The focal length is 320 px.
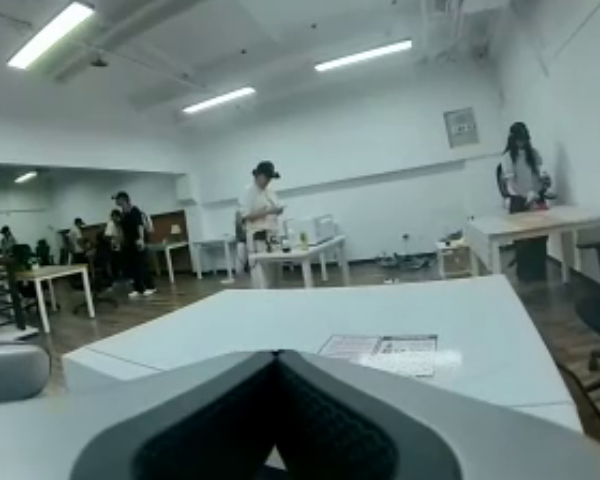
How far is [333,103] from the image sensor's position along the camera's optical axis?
4749 millimetres

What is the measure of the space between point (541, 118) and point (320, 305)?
3.733 m

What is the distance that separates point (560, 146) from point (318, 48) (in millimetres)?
3004

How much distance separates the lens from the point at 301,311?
1.258 feet

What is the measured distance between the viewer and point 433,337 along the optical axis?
0.255 metres

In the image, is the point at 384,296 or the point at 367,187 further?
the point at 367,187

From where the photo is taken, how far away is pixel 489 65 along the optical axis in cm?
388.9

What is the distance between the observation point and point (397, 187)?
4.708 m

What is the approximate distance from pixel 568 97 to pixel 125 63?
4.982 metres

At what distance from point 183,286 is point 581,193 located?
18.246ft

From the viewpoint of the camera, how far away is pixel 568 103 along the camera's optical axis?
2201mm

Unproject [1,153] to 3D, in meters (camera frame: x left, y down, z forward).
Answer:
(3.625, -0.956, 2.957)

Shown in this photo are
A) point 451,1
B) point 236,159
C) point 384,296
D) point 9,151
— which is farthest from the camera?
point 236,159

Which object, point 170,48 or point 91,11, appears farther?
point 170,48

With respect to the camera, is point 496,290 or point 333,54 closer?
point 496,290

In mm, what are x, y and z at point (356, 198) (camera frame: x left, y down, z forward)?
(-880, -636, 4949)

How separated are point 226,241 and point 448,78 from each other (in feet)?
14.560

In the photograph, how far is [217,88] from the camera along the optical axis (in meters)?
4.397

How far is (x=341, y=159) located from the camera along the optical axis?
16.023 feet

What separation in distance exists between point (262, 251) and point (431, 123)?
3128mm

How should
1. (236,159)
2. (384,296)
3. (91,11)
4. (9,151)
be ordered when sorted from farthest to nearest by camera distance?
1. (236,159)
2. (9,151)
3. (91,11)
4. (384,296)

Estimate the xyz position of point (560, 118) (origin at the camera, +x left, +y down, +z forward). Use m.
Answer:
(-2.420, -1.041, 2.430)

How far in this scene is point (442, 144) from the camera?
4.347 meters
